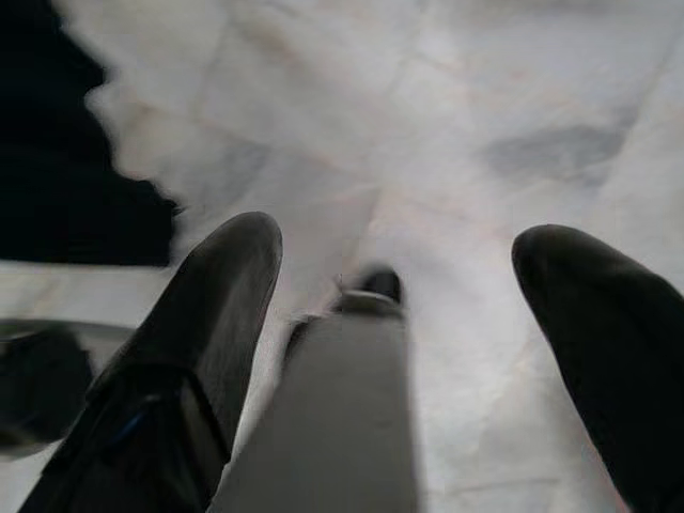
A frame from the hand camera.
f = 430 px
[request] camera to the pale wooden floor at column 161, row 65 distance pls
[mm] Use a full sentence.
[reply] This image doesn't seem to have a pale wooden floor in it.
[request] How far from the camera would you say the floor at column 428, row 107 is? [mm] Use a full sentence.
[reply] The floor at column 428, row 107 sits 595 mm from the camera.
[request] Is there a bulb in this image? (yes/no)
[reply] no
[request] From the camera, how far is the point at column 243, row 259? [mm] Use a full sentence.
[reply] The photo places the point at column 243, row 259 at a depth of 78 mm.
